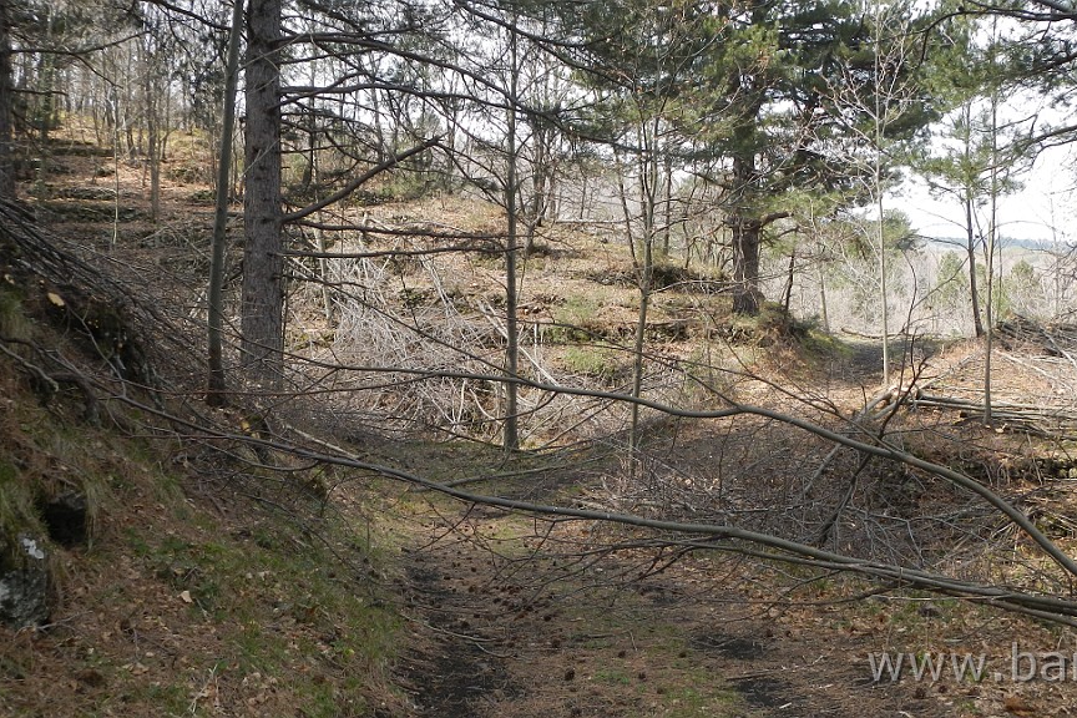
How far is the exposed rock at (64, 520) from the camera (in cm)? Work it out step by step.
Edges: (66, 493), (66, 547)
Real span ≈ 30.1 cm
Span in the image = 547 - 493 = 54 px
Focal length ≈ 740 px
Distance from the camera = focal length · real span / span in the image = 740 · 30.1 / 54 = 412.5 cm
